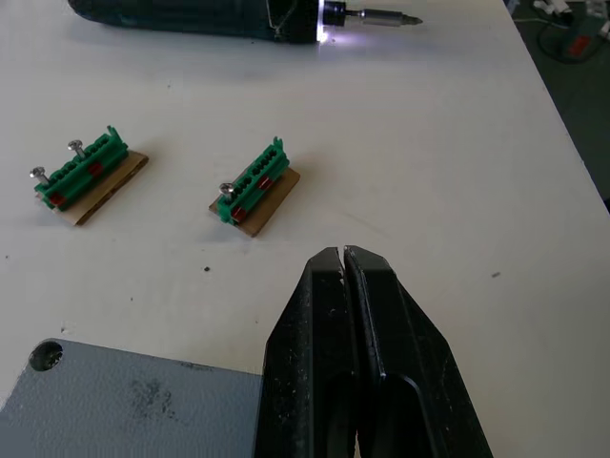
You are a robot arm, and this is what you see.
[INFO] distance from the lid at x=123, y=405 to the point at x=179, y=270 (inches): 3.3
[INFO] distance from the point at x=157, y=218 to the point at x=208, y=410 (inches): 4.7
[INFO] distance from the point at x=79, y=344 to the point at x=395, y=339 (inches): 3.4
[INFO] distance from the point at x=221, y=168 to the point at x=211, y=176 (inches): 0.3
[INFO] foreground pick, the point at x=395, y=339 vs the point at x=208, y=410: point at x=395, y=339
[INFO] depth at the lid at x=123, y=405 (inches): 3.7
